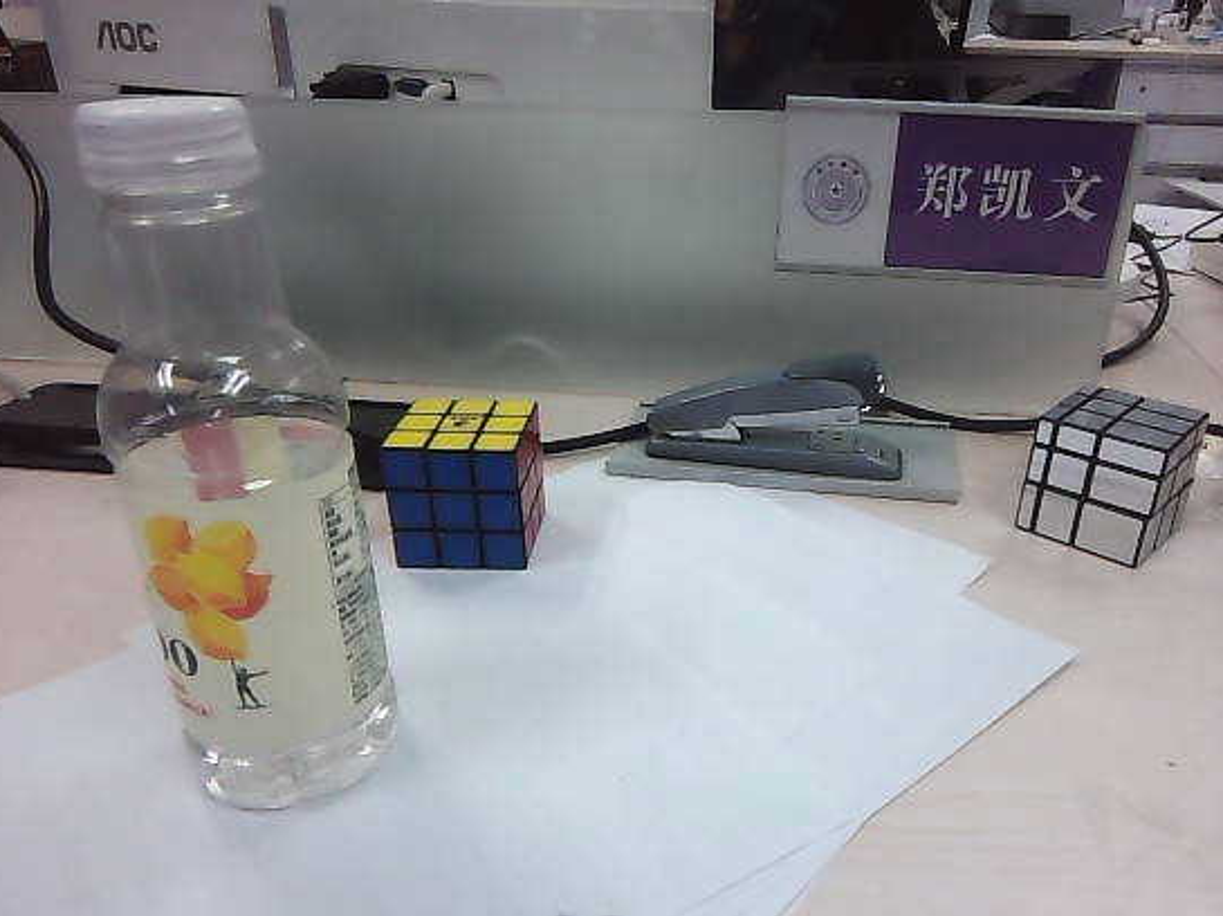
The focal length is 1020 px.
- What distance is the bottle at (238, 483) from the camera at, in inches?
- Roughly 10.5 in
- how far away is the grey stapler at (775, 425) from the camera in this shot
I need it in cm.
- Roughly 52.6 cm
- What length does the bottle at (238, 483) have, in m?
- Roughly 0.201 m
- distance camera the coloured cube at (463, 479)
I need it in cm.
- Roughly 42.4 cm
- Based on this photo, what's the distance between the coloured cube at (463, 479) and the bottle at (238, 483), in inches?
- Roughly 6.3 in
